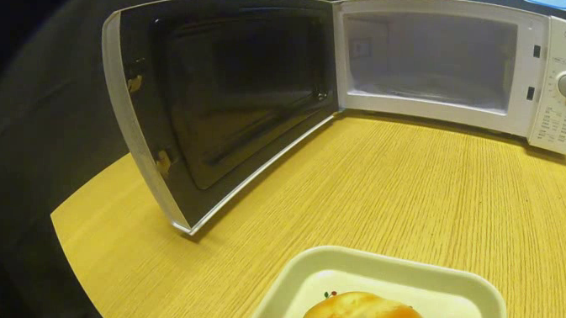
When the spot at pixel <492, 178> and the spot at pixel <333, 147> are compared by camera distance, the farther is the spot at pixel <333, 147>.
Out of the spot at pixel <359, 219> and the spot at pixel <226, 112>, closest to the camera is the spot at pixel <359, 219>.
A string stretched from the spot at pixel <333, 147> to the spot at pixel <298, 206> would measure 14.6 cm.
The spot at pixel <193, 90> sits 22.8 cm from the camera.
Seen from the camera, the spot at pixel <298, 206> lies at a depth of 27.1 cm.
